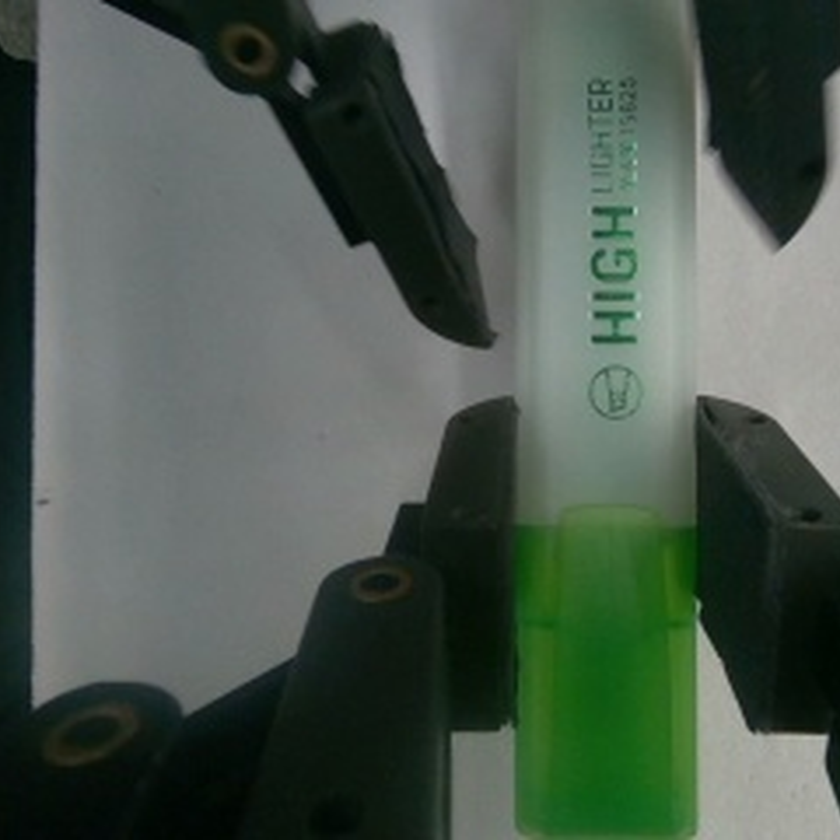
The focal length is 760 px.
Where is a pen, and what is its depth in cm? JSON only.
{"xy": [607, 743], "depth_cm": 7.7}
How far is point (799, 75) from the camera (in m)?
0.087
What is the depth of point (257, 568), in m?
0.136
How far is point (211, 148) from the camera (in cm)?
15.0
